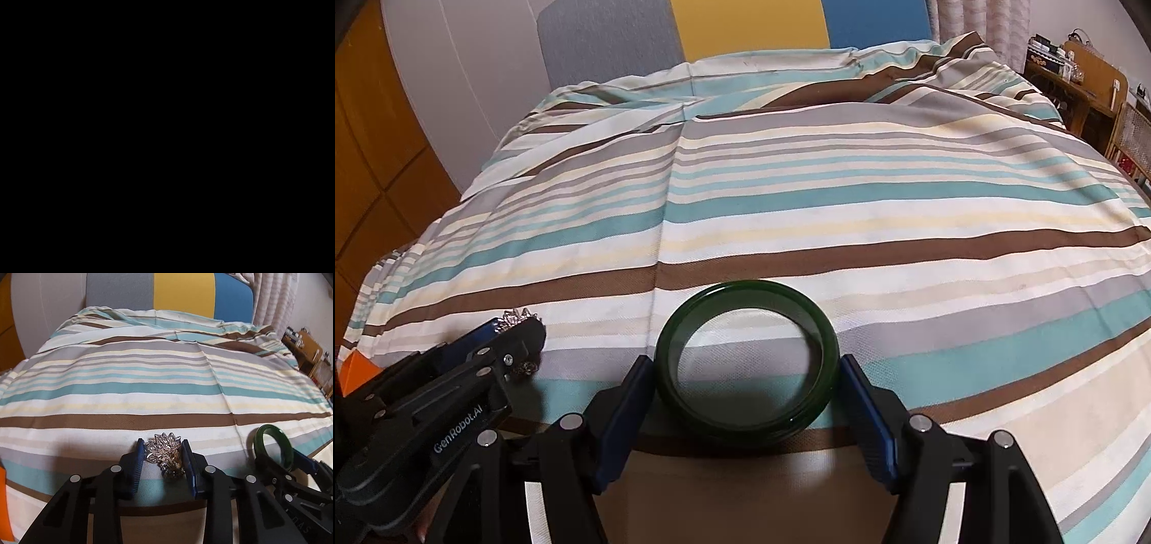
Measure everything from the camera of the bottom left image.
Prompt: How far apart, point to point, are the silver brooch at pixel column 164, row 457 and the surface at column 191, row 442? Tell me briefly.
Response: Estimated: 1.3 inches.

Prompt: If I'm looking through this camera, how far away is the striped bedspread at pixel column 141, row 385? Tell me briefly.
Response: 6.7 inches or so.

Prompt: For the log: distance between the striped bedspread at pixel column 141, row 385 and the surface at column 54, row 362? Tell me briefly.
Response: Around 7.6 inches, point to point.

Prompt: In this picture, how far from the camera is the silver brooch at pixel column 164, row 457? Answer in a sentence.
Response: I'd estimate 4.5 inches.

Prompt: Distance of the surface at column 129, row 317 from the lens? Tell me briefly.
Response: 21.7 inches, roughly.

